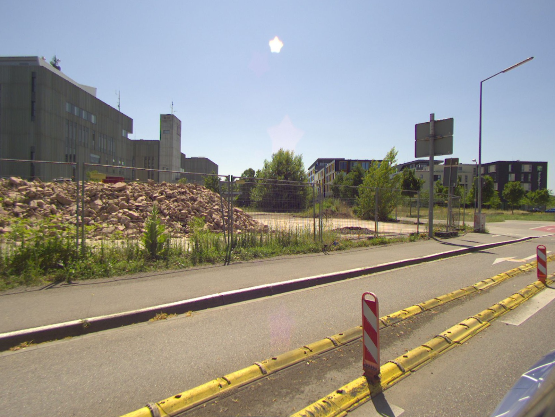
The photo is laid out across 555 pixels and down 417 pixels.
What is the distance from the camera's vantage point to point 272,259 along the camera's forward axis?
27.8ft

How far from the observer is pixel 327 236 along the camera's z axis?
1162 centimetres

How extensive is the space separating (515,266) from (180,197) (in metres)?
12.4

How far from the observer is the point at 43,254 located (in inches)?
230

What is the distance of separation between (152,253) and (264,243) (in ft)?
10.5

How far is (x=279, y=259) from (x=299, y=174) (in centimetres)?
4065

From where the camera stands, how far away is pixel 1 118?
57.5 meters

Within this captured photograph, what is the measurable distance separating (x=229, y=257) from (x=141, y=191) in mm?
9099

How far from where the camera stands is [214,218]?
597 inches

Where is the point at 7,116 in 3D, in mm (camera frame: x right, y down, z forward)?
(-47360, -15452, 57507)

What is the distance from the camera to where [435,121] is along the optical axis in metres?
15.0

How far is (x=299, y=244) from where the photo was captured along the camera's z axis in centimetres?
1019

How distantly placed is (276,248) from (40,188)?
40.7ft

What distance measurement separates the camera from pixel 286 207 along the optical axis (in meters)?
47.2

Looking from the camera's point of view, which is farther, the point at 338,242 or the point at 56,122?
the point at 56,122

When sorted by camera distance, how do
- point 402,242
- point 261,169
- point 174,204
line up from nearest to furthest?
point 402,242
point 174,204
point 261,169

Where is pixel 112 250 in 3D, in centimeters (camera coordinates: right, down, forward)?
(-329, 80, 668)

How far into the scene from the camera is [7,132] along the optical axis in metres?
57.8

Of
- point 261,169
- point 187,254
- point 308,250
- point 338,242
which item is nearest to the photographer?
point 187,254

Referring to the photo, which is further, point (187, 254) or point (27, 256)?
point (187, 254)

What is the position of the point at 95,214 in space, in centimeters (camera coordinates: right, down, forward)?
(-726, 23, 1332)

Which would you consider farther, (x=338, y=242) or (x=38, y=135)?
(x=38, y=135)

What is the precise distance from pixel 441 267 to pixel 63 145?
7296 cm
